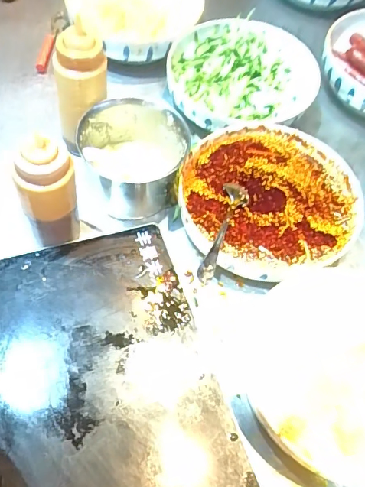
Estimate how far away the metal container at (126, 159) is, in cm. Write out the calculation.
Opposite edges: (133, 97), (133, 220)
True span across the line of sight ≈ 16.6 cm
Span in the image = 220 - 97 = 123 px
Focal length ≈ 430 px
Depth = focal length * true span / span in the image = 430 * 16.6 / 123 = 58.0 cm
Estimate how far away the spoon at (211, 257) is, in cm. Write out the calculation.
Opposite edges: (236, 184), (205, 283)
True span across the line of sight ≈ 12.5 cm
Span in the image = sqrt((236 - 205)^2 + (283 - 184)^2) = 104 px
Depth = focal length * true span / span in the image = 430 * 12.5 / 104 = 51.7 cm
